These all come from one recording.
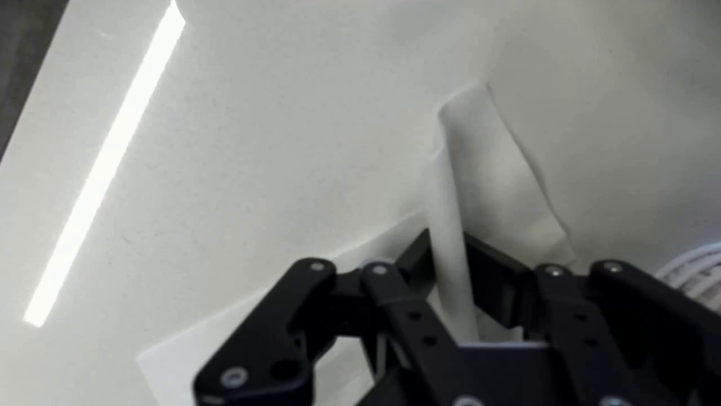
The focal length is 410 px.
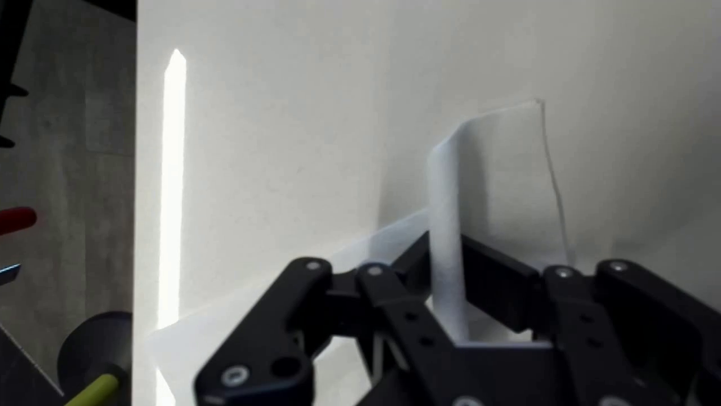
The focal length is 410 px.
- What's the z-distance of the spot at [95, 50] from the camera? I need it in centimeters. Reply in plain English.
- The distance between the lens and the spot at [95, 50] is 106.2 cm.
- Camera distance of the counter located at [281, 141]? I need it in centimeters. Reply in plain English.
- The image puts the counter located at [281, 141] at a depth of 16.6 cm.
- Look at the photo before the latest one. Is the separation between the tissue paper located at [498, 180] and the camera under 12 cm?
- No
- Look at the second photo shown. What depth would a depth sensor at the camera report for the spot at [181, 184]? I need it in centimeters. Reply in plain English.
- The camera is separated from the spot at [181, 184] by 17.2 cm.
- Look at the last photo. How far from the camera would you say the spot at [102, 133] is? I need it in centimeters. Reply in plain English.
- The camera sees the spot at [102, 133] at a depth of 110.2 cm.
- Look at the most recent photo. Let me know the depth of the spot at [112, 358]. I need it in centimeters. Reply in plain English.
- The camera sees the spot at [112, 358] at a depth of 117.3 cm.
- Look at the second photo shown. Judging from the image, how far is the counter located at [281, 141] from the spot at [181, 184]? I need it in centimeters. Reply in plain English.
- The spot at [181, 184] lies at a distance from the counter located at [281, 141] of about 4.7 cm.
